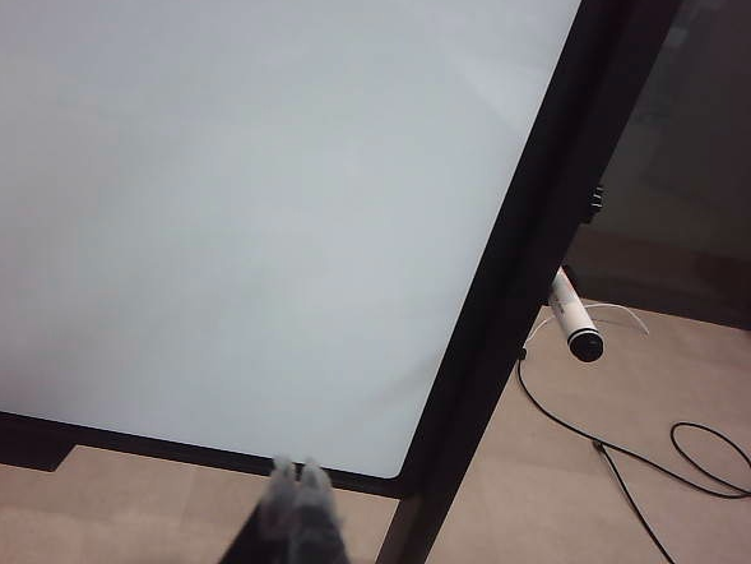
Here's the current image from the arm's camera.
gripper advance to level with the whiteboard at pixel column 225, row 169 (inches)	8
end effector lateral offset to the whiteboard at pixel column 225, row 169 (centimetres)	left by 6
